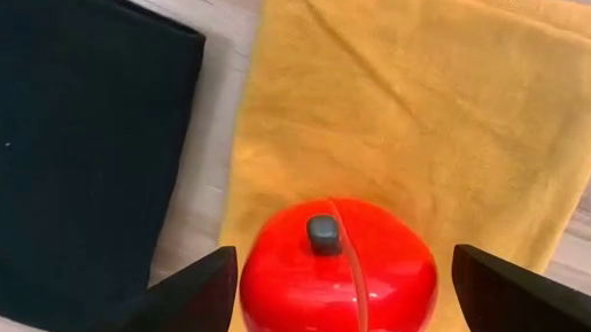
**Question:** Would turning the camera right swing it toward or away from the black cloth at (70,68)?
**Answer:** Away from.

**Question:** Does the right half of the photo contain less or more of the black cloth at (70,68) than the left half?
**Answer:** Less.

